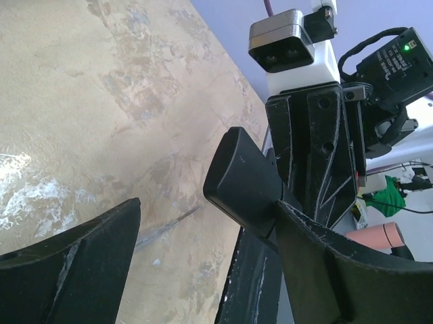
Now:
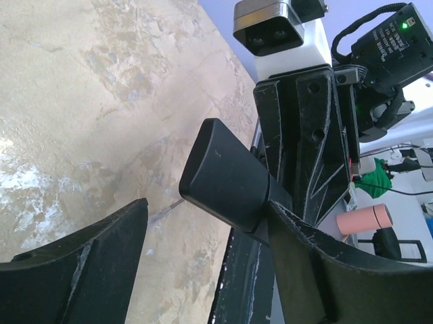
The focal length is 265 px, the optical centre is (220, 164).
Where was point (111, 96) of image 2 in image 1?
[125, 116]
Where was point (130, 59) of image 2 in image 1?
[144, 82]
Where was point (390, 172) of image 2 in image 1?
[403, 190]
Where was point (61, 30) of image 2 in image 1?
[83, 57]
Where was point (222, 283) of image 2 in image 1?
[226, 295]
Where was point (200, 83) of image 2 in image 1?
[209, 102]
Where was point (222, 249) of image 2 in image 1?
[227, 262]
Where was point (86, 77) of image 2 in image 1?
[103, 98]
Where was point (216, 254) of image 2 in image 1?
[221, 267]
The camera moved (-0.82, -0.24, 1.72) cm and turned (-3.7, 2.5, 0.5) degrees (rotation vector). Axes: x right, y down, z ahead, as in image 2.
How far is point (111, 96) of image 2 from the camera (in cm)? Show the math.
In image 1: (125, 116)
Lens distortion: small
With the camera's turn undone = (125, 116) rotated by (3.7, -2.5, -0.5) degrees = (110, 98)
Shift in y = 98 − 96 = 2 px, too small to triangulate
Estimated depth ≈ 30.5 cm
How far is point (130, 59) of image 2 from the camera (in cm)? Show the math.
In image 1: (144, 82)
Lens distortion: small
With the camera's turn undone = (144, 82) rotated by (3.7, -2.5, -0.5) degrees = (129, 62)
Shift in y = 62 − 59 = 3 px, too small to triangulate
Estimated depth ≈ 35.1 cm
